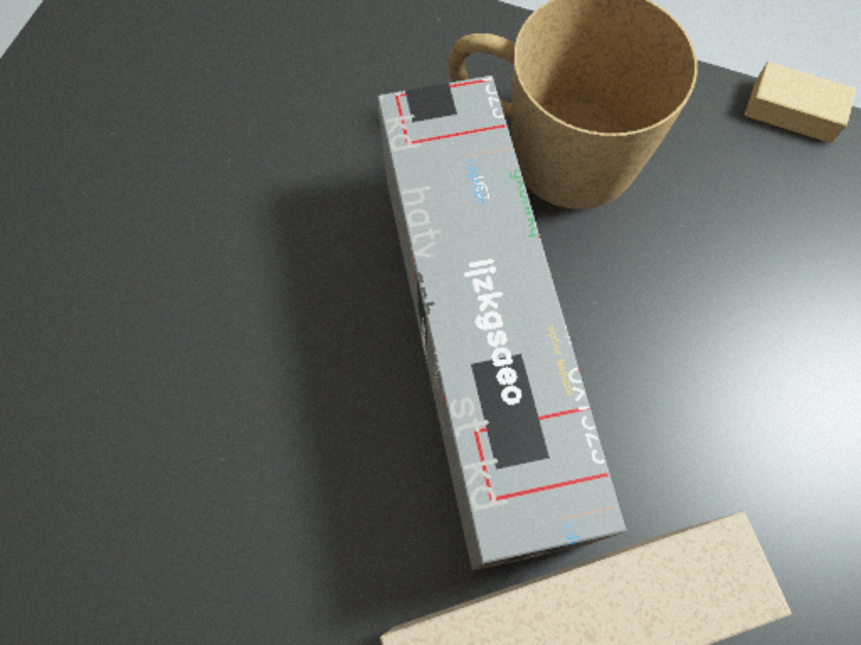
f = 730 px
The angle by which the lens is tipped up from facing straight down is 21°.
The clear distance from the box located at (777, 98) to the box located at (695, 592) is 271 mm.
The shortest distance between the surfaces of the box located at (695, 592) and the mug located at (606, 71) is 186 mm.
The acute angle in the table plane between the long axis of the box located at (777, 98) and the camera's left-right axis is 22°.
